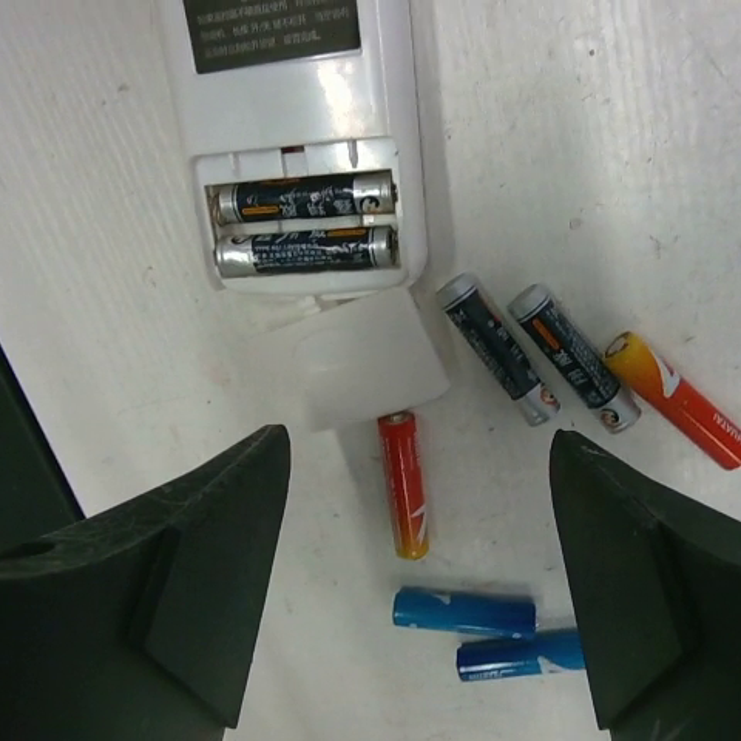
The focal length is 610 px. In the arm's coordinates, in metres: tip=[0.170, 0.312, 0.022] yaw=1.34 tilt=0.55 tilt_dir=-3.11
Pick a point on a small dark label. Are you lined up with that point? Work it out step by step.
Small dark label: at (235, 34)
Going straight down, the gripper lands at: (429, 413)
Error right in the image ≈ -0.039 m
Error up in the image ≈ 0.091 m
Image right, in the arm's axes = (cos(yaw), sin(yaw)) = (cos(1.34), sin(1.34)) = (0.229, 0.973)
Image up, in the arm's axes = (-sin(yaw), cos(yaw)) = (-0.973, 0.229)
Move = error right × image right + error up × image up = -0.039 × (0.229, 0.973) + 0.091 × (-0.973, 0.229) = (-0.097, -0.017) m
Goal = tip + move = (0.170, 0.312) + (-0.097, -0.017) = (0.073, 0.295) m
Length of the move = √((-0.097)² + (-0.017)²) = 0.098 m
Lined up (within 0.02 m)? 0.098 ≥ 0.02, so no
